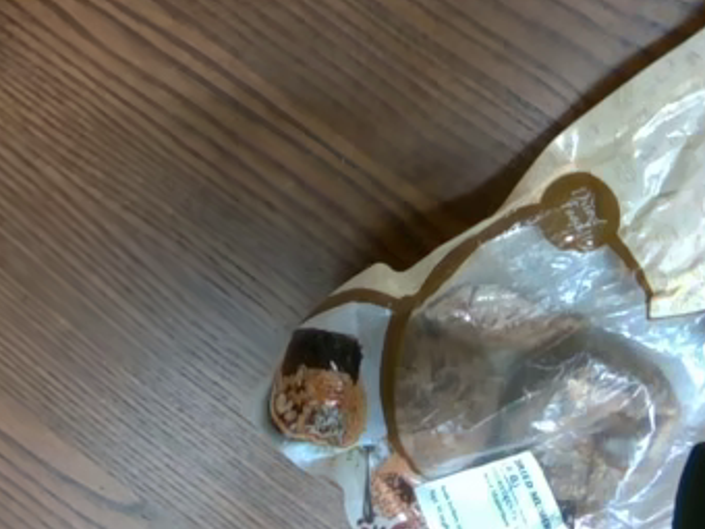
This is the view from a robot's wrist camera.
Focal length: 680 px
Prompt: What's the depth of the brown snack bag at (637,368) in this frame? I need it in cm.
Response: Approximately 20.1 centimetres.

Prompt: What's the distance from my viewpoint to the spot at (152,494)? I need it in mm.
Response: Approximately 262 millimetres.

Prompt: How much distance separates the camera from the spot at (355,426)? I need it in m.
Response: Approximately 0.204 metres.

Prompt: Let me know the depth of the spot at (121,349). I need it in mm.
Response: Approximately 248 millimetres.

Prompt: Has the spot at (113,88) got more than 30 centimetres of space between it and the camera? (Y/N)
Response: N.

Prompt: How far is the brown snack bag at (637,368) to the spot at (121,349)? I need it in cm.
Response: Approximately 17.5 centimetres.

